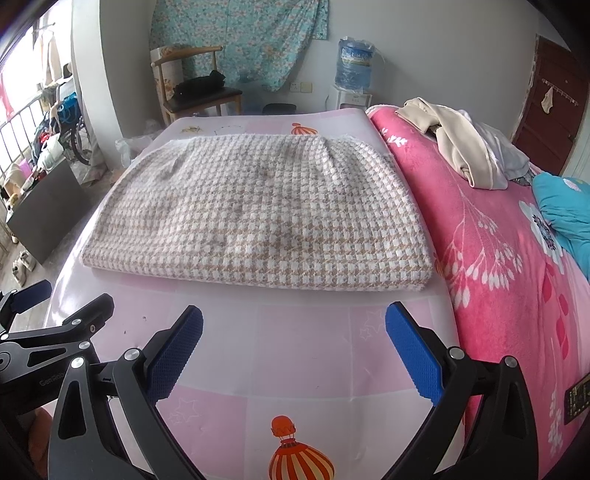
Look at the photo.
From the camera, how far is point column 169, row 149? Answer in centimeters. Maybe 36.5 centimeters.
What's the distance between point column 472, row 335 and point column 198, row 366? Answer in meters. I'd say 0.310 meters.
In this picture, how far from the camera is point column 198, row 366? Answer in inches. About 7.4 inches.
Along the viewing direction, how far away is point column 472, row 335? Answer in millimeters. That's 192 millimeters.
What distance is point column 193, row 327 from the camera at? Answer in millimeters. Its depth is about 100 millimeters.
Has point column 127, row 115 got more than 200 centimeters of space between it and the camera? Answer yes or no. No
